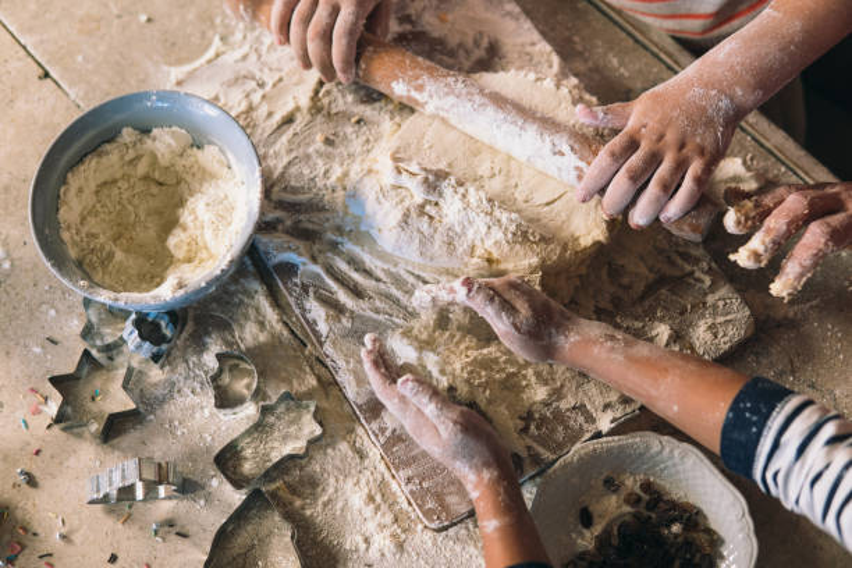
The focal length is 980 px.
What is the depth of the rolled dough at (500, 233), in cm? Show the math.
Edge pixels: (374, 82), (607, 241)
True span parallel to the image plane ~ 23.7 cm
Span in the image = sqrt((607 - 374)**2 + (241 - 82)**2) = 282 px
Depth = focal length * true span / span in the image = 980 * 23.7 / 282 = 82.4 cm
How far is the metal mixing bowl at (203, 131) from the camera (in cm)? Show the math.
Edge pixels: (28, 197), (262, 197)
True span parallel to the image plane ~ 19.0 cm
Span in the image = 262 - 28 = 234 px
Depth = focal length * true span / span in the image = 980 * 19.0 / 234 = 79.6 cm
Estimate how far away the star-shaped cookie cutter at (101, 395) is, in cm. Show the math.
Edge pixels: (52, 418), (142, 417)
True span parallel to the image plane ~ 7.5 cm
Span in the image = sqrt((142 - 52)**2 + (418 - 417)**2) = 90 px
Depth = focal length * true span / span in the image = 980 * 7.5 / 90 = 81.7 cm
